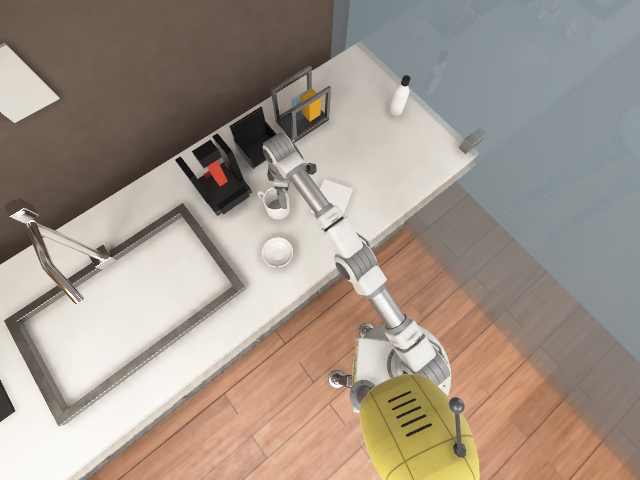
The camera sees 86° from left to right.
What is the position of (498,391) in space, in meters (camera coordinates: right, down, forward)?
(1.043, 0.885, 2.002)

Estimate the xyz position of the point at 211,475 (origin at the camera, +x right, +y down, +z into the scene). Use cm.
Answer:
(-58.5, 126.9, 184.5)

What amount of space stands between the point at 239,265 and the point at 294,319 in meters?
0.977

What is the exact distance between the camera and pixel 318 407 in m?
1.958

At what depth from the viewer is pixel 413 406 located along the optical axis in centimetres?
50.3

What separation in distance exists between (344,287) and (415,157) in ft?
3.428

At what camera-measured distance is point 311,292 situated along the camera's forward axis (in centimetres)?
125.9

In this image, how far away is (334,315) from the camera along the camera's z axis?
2.118 meters

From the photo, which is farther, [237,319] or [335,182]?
[335,182]

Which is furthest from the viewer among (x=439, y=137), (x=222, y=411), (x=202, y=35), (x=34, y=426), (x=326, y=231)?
(x=222, y=411)

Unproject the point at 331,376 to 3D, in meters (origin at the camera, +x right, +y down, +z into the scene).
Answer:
(0.067, 0.793, 1.989)

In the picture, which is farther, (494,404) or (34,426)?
(494,404)

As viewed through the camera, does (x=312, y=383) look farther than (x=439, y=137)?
Yes

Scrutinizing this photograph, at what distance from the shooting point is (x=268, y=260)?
3.990 feet

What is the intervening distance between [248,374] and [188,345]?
97.2cm

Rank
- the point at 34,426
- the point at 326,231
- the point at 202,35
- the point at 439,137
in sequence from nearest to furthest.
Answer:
the point at 326,231
the point at 34,426
the point at 202,35
the point at 439,137

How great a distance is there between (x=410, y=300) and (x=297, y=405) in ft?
3.018

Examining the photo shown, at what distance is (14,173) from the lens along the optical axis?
46.83 inches

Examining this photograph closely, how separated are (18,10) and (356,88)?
3.621 feet

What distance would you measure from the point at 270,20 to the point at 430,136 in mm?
803

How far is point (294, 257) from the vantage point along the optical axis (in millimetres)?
1236

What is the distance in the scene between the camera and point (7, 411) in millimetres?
1059

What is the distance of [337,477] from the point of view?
1.853 m
